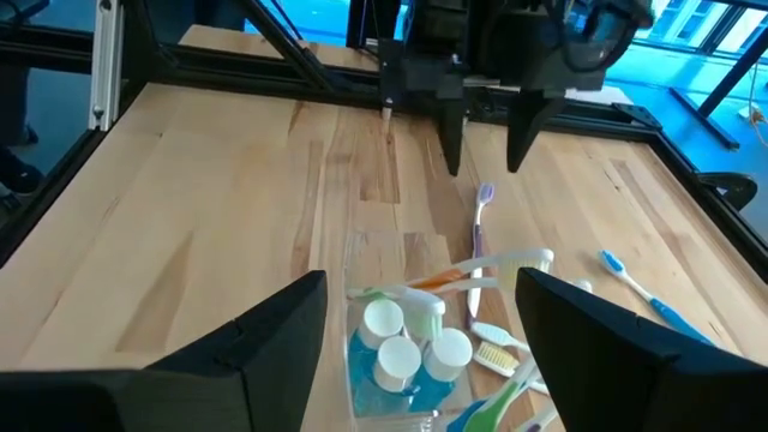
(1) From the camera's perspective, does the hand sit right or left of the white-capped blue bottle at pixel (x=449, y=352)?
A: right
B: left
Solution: B
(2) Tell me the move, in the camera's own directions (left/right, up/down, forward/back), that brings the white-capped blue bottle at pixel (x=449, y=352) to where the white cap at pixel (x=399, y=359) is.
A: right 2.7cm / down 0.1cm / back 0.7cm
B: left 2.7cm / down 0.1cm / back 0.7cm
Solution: B
